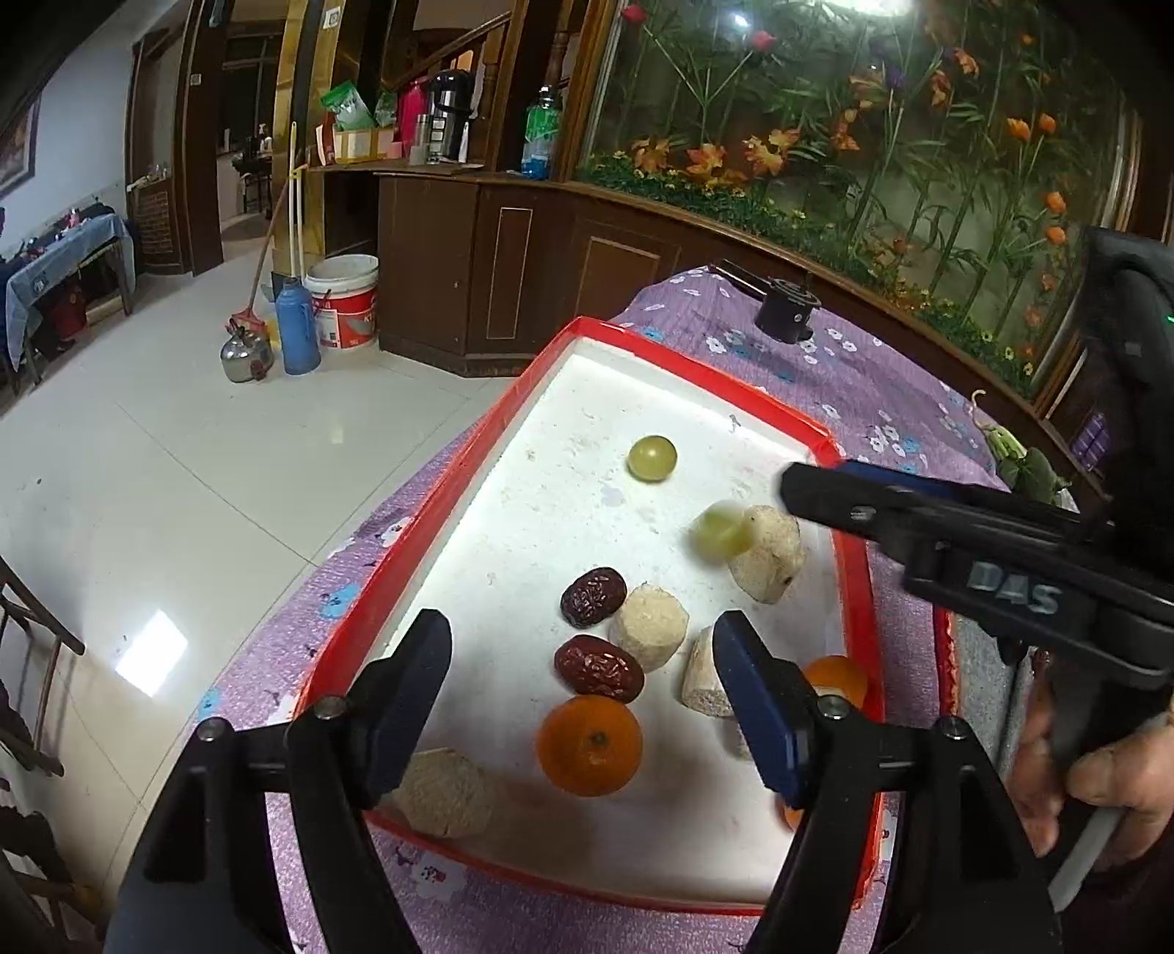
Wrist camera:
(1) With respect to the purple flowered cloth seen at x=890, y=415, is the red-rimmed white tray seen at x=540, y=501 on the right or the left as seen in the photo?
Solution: left
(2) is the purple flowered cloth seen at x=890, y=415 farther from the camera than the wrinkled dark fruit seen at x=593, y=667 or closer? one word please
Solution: farther
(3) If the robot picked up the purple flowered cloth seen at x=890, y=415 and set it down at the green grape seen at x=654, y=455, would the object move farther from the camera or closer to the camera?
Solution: closer
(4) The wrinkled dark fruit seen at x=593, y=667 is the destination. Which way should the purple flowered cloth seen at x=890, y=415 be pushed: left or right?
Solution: left
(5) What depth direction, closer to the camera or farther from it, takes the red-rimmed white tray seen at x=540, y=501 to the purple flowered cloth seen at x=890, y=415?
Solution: farther
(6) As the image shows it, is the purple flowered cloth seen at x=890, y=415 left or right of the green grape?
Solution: right
